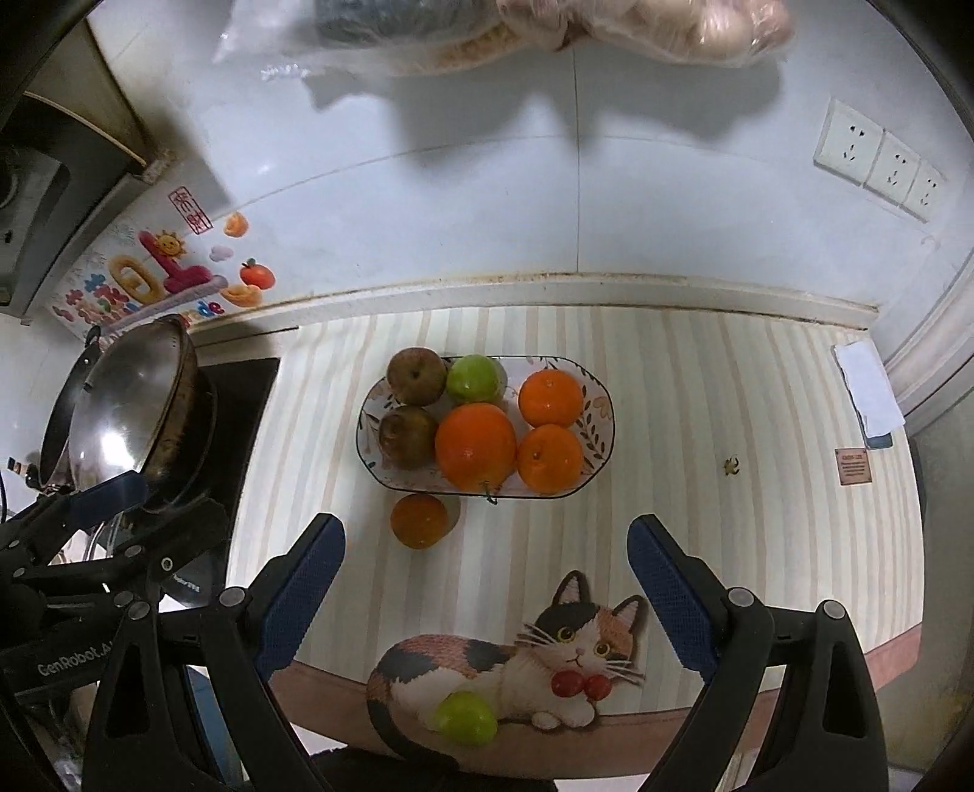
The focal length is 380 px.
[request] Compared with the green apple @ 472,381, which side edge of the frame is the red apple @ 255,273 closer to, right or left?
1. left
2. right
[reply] 1.
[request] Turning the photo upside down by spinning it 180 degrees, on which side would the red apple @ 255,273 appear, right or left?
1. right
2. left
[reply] 1.
